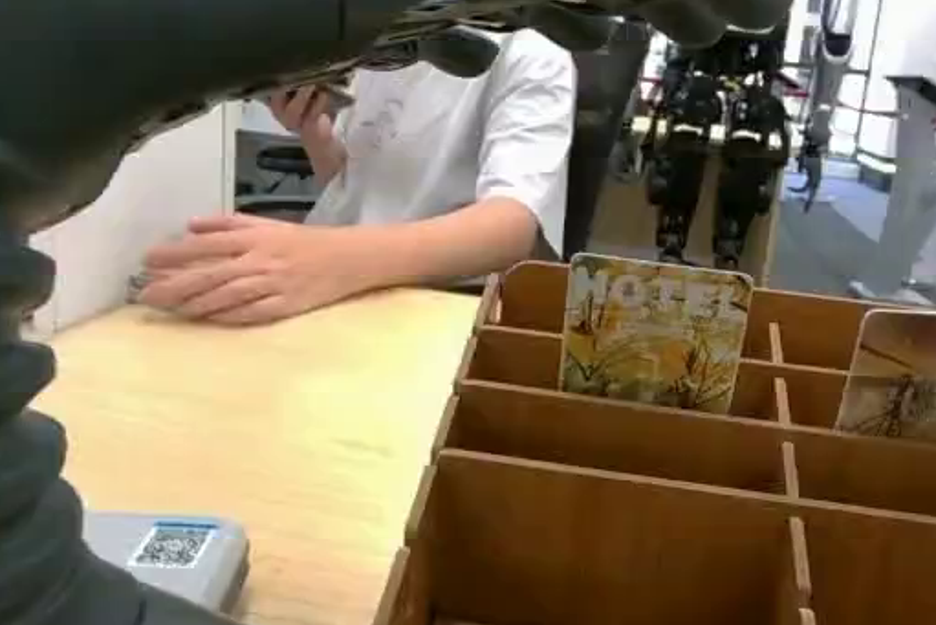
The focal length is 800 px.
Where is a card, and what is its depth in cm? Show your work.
Location: (651, 316)
Endpoints: (565, 320), (741, 345)
Size in the image = √((741 − 565)² + (345 − 320)²) = 178 px
Physical size ≈ 5.4 cm
Distance = focal length × physical size / size in the image = 800 × 5.4 / 178 = 24.3 cm
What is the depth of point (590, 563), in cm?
22.7
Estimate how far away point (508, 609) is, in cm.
23.3
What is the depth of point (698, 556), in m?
0.223
